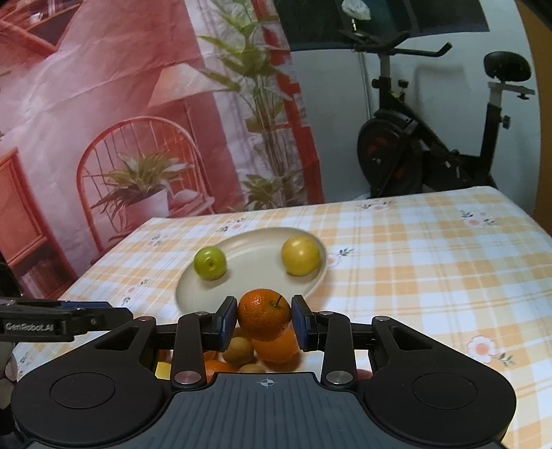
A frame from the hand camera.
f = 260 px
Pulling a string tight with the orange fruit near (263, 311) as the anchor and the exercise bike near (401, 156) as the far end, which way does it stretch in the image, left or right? right
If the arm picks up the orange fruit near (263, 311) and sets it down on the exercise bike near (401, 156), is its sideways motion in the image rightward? yes
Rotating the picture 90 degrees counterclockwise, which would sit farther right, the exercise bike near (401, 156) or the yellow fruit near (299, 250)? the yellow fruit
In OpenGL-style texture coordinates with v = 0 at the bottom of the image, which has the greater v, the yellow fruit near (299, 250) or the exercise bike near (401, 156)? the exercise bike
